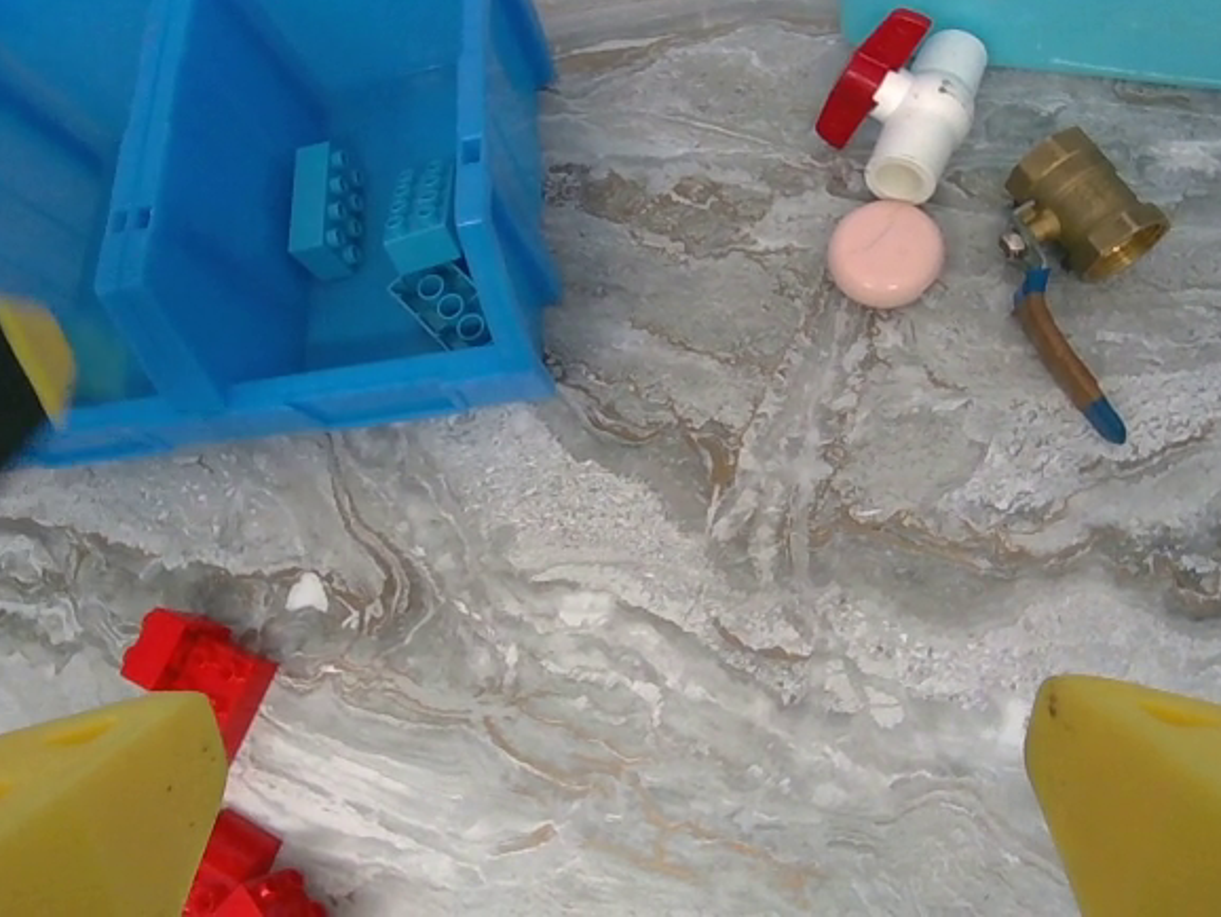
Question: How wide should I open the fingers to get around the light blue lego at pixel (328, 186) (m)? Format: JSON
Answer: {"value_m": 0.036}

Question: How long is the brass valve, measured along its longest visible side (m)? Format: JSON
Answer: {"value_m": 0.063}

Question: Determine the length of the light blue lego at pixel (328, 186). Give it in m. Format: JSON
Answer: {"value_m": 0.071}

